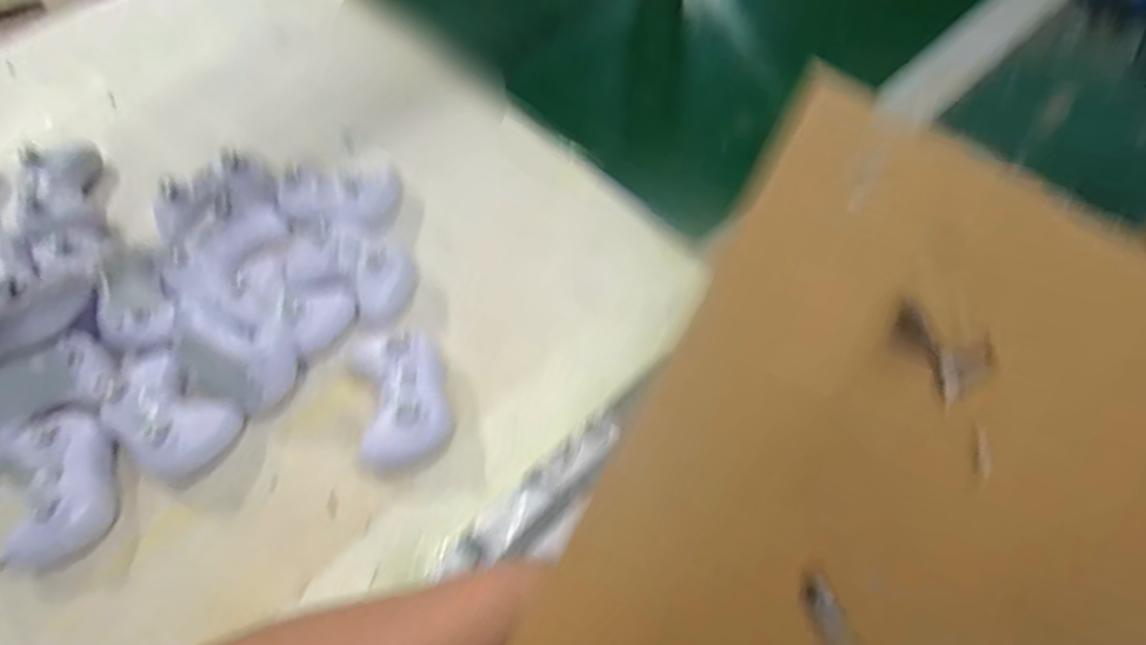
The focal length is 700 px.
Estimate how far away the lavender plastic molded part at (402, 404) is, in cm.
52.6
